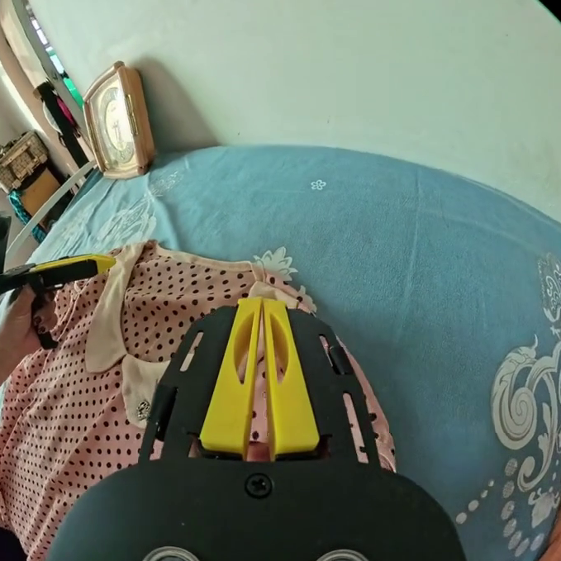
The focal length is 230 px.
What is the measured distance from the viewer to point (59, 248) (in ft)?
1.637

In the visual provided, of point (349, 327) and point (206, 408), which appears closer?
point (206, 408)

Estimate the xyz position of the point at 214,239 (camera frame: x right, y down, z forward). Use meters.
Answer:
(-0.092, -0.059, 0.315)

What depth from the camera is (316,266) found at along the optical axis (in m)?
0.252

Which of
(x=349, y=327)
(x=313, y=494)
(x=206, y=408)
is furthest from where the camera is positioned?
(x=349, y=327)

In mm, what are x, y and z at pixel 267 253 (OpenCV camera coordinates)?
(-16, -33, 278)

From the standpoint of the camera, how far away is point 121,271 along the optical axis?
12.39 inches

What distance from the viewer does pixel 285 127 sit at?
43.5cm

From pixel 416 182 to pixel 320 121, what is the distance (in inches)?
8.69

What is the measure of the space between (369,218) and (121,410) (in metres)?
0.371

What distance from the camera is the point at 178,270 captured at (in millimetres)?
288

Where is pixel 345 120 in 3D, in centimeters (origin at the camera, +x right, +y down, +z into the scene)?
(12.5, -29.9, 37.2)

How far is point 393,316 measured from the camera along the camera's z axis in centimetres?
20.1

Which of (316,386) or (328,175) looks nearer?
(316,386)

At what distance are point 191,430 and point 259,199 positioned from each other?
335 millimetres

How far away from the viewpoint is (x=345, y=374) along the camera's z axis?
0.077m

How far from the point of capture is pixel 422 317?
194mm

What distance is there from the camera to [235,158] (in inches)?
17.98

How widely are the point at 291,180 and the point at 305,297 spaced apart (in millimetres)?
215

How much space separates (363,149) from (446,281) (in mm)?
303

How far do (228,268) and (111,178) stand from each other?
0.759 meters

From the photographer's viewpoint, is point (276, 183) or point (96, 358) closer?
point (96, 358)

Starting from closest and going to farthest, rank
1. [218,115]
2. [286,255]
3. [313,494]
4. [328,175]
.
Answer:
[313,494]
[286,255]
[328,175]
[218,115]
